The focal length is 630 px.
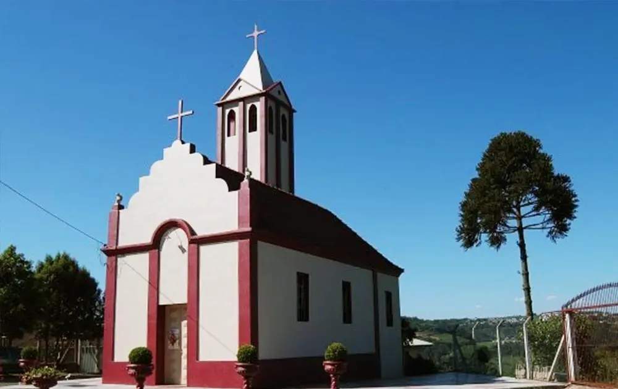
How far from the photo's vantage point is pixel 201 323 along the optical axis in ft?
61.8

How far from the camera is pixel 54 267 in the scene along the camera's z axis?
108ft

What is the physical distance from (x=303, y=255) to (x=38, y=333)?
18.4 metres

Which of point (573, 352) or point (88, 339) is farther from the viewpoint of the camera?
point (88, 339)

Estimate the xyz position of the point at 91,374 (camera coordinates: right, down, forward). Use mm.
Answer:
(-11035, 9125, 31906)

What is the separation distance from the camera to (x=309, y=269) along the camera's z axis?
845 inches

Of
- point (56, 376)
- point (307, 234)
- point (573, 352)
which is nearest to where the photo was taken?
point (56, 376)

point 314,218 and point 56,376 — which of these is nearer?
point 56,376

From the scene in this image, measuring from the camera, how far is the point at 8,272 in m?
28.8

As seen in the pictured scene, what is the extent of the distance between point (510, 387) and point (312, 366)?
6173 mm

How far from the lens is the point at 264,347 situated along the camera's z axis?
60.5ft

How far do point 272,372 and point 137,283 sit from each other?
5.57m

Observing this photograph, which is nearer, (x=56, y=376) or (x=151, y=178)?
(x=56, y=376)

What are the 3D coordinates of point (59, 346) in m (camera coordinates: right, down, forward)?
(-13.66, 8.31, 34.50)

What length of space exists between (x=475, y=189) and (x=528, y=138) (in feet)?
11.4

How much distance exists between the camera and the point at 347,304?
79.0 feet

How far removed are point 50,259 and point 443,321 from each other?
67.9 ft

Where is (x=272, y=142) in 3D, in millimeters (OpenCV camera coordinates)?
(-1562, -2230, 27219)

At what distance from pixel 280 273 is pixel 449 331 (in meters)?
12.3

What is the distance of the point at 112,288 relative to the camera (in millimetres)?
21375

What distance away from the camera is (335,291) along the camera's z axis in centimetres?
2319

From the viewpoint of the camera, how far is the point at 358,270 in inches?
1002

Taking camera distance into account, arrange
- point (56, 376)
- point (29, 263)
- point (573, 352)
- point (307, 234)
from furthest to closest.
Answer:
point (29, 263), point (307, 234), point (573, 352), point (56, 376)
